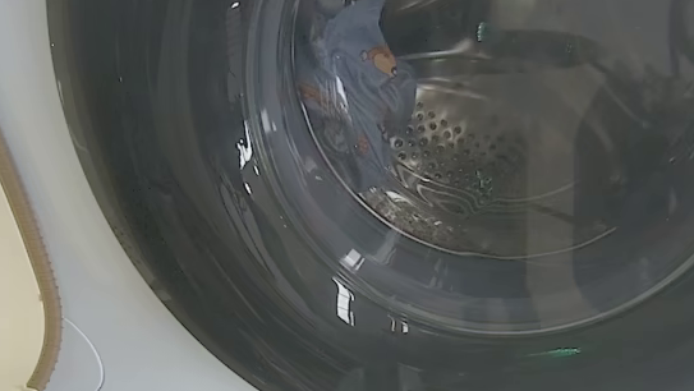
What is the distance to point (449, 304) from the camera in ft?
1.39

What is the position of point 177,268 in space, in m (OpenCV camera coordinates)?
(-0.104, 0.046, 0.397)

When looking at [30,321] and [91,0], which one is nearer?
[91,0]

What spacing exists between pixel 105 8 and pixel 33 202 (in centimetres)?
17.8

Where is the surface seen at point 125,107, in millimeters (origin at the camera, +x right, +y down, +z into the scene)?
(-121, -48, 364)

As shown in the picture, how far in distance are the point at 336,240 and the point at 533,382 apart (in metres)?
0.16

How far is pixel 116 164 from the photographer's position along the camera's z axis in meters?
0.38

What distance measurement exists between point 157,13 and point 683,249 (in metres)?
0.32

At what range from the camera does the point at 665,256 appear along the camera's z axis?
0.36 metres

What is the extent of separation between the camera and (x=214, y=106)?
1.198 ft

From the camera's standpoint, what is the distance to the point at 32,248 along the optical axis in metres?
0.46

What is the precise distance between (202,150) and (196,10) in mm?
75

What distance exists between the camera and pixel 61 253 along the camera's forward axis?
1.553 feet

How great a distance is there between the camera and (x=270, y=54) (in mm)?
378

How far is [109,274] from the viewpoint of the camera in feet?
1.55

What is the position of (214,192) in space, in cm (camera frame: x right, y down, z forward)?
(-7.6, -0.1, 37.8)

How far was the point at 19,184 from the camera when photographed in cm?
44.5

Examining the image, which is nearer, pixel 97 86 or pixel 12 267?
pixel 97 86

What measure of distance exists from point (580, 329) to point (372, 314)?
136 millimetres

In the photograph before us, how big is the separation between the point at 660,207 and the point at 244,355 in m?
0.28
